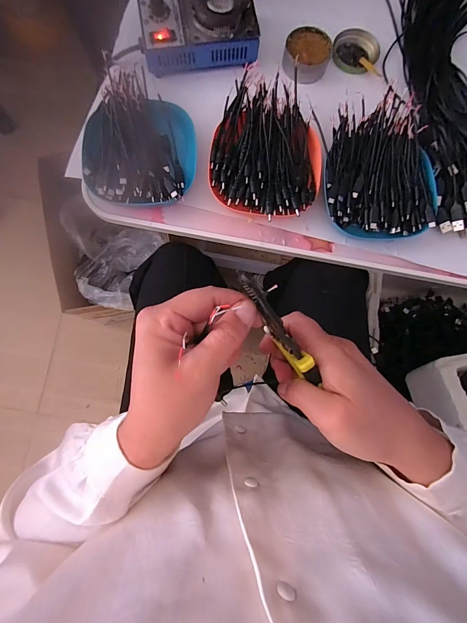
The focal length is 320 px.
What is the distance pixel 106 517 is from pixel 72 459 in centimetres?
4.8

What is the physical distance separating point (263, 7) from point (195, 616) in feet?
2.222

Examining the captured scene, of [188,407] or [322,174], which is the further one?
[322,174]

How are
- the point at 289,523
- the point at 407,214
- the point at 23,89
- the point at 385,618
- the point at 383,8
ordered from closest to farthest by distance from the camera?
the point at 385,618
the point at 289,523
the point at 407,214
the point at 383,8
the point at 23,89

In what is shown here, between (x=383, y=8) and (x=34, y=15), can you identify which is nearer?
(x=383, y=8)

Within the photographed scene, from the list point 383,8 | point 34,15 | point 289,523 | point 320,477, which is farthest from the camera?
point 34,15

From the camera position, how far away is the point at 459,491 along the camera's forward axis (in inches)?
8.70

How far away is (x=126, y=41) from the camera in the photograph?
44.0 cm

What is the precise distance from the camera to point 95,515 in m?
0.218

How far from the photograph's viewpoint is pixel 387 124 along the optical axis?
39.4 centimetres

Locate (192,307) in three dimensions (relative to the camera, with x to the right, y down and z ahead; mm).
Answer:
(-27, -3, 205)

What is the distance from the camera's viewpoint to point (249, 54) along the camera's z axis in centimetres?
42.4

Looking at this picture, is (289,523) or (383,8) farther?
(383,8)

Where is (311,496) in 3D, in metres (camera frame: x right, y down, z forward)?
(0.057, 0.135, 0.231)

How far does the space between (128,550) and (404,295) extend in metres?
0.914

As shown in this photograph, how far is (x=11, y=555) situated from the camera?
0.746ft

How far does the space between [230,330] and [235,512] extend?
129 mm

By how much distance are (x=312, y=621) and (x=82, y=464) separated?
0.172 m

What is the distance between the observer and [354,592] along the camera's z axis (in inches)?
7.04

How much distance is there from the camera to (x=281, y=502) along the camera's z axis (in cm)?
22.6

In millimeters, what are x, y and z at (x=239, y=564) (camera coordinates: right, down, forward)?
(4, 154, 193)

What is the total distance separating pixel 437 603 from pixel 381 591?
0.093ft

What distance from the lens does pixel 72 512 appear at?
0.724ft
